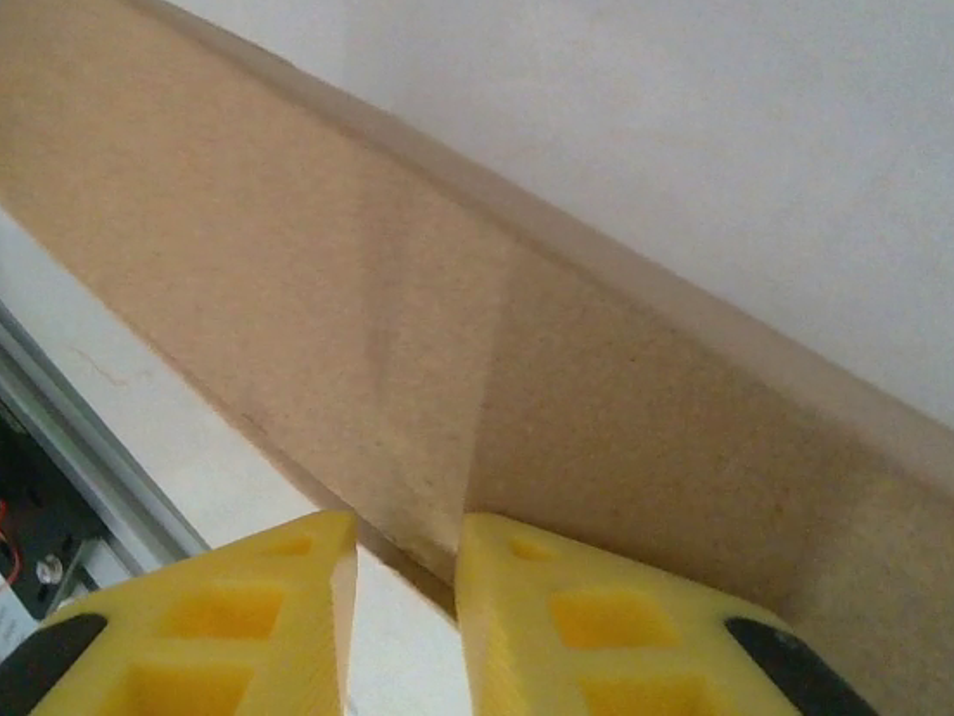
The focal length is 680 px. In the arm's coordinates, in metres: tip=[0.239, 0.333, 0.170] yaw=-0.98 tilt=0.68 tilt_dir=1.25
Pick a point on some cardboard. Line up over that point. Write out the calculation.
Cardboard: at (438, 348)
Spot straight below the gripper: (413, 543)
Error right in the image ~ 0.004 m
Error up in the image ~ 0.027 m
Image right, in the arm's axes = (cos(yaw), sin(yaw)) = (cos(-0.98), sin(-0.98)) = (0.557, -0.830)
Image up, in the arm's axes = (-sin(yaw), cos(yaw)) = (0.830, 0.557)
Move = error right * image right + error up * image up = 0.004 * (0.557, -0.830) + 0.027 * (0.830, 0.557) = (0.025, 0.012) m
New position = tip + move = (0.239, 0.333) + (0.025, 0.012) = (0.264, 0.345) m
Length of the move = sqrt(0.025**2 + 0.012**2) = 0.028 m
Lined up before the move (within 0.02 m)? 0.028 >= 0.02, so no
